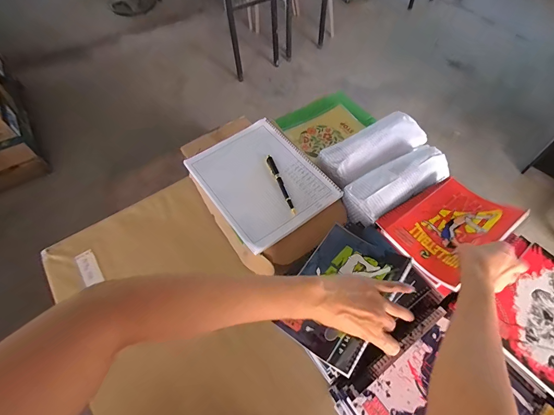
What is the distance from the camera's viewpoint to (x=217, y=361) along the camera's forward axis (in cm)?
55.0

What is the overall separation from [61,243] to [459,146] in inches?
97.43

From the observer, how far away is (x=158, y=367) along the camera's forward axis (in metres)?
0.52

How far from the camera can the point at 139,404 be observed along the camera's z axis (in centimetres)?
50.2

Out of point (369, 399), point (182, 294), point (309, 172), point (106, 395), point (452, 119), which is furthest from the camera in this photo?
point (452, 119)

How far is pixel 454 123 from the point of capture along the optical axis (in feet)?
7.46

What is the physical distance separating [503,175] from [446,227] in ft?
6.68

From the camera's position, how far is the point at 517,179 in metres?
2.02

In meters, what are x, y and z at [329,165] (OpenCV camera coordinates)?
(0.117, -0.094, 0.660)

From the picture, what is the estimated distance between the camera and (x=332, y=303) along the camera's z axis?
359 millimetres

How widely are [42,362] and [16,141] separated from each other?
2.20 m

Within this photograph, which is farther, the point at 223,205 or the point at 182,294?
the point at 223,205

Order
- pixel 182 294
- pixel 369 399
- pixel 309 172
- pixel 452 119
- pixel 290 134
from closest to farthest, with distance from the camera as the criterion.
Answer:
1. pixel 182 294
2. pixel 369 399
3. pixel 309 172
4. pixel 290 134
5. pixel 452 119

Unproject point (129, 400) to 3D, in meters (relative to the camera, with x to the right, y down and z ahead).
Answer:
(-0.226, 0.298, 0.496)

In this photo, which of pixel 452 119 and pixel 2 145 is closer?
pixel 2 145

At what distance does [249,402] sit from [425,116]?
2.49 m

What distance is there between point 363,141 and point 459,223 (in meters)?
0.27

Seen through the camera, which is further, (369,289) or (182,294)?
(369,289)

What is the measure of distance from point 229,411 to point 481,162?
2379 mm

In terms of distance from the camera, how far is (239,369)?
1.820ft

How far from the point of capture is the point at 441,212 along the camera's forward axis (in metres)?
0.56

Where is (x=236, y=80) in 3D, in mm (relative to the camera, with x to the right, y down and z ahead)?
(-342, -1104, 2638)

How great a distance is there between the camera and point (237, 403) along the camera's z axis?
1.777 feet
